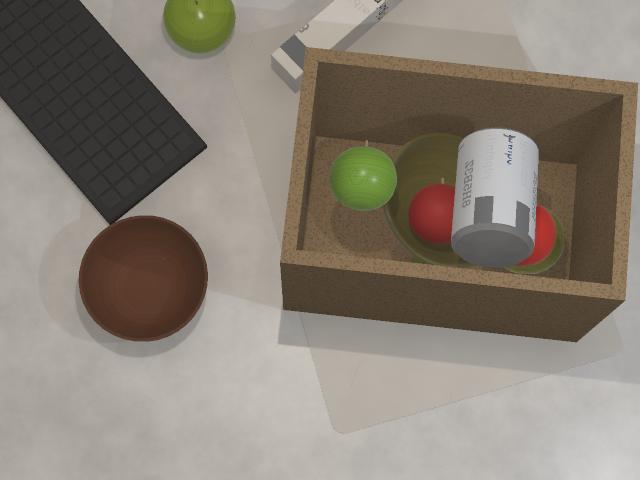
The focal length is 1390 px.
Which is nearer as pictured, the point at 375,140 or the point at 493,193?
the point at 493,193

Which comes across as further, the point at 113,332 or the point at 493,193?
the point at 113,332

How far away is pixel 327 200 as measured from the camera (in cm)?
144.1

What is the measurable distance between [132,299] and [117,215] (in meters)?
0.088

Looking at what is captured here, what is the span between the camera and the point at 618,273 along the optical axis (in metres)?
1.204

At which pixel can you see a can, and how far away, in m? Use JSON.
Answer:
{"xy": [495, 197], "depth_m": 1.223}

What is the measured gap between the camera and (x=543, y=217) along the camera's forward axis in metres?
1.297

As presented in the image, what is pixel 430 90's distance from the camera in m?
1.287

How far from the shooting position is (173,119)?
56.95 inches

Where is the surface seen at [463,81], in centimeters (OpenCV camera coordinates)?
(13.0, -14.3, 125.5)

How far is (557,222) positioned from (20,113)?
0.564 meters

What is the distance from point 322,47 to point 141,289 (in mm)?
311

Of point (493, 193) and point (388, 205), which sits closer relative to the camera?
point (493, 193)

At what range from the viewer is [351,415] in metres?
1.392

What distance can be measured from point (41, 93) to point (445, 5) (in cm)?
44.0

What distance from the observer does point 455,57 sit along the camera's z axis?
1483 mm

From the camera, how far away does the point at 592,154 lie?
1367 mm

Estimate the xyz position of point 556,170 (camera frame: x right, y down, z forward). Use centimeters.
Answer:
(24.7, -7.3, 145.2)
